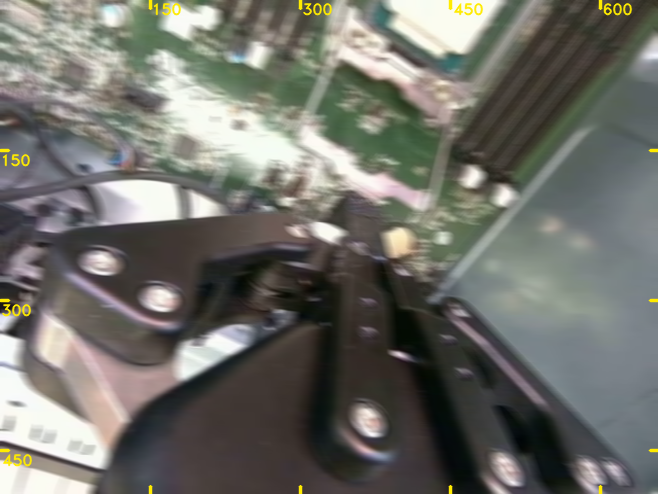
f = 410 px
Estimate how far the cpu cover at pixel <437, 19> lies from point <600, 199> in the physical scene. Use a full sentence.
The estimated distance from the cpu cover at pixel <437, 19> to point <600, 199> is 102 mm.
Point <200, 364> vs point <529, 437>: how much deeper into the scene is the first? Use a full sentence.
The extra depth of point <200, 364> over point <529, 437> is 79 mm.
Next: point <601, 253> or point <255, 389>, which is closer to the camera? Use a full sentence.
Comparing point <601, 253> and point <255, 389>, the smaller distance from the camera belongs to point <255, 389>.
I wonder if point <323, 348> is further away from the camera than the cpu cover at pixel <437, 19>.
No
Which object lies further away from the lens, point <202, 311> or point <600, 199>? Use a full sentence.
Out of point <202, 311> and point <600, 199>, the one further from the camera is point <600, 199>.
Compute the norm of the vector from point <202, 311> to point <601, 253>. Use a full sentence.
Measured point to point, point <202, 311> and point <601, 253> are 151 mm apart.
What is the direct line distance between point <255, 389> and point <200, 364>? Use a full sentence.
The direct distance between point <255, 389> and point <200, 364> works out to 118 mm.
